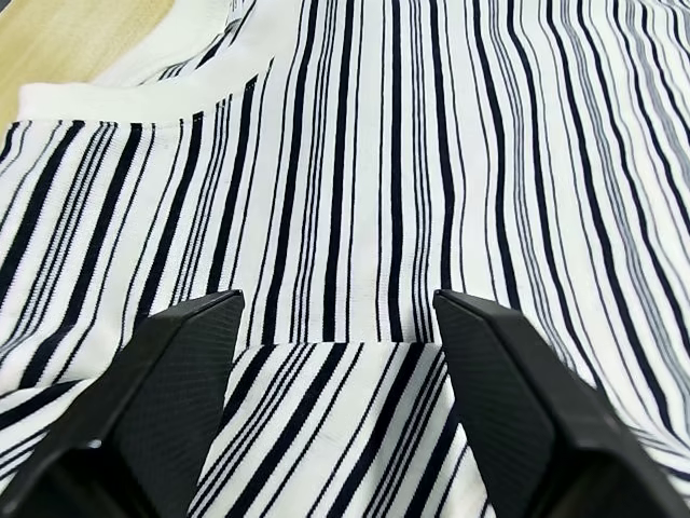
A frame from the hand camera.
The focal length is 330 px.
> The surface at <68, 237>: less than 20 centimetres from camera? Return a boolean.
True
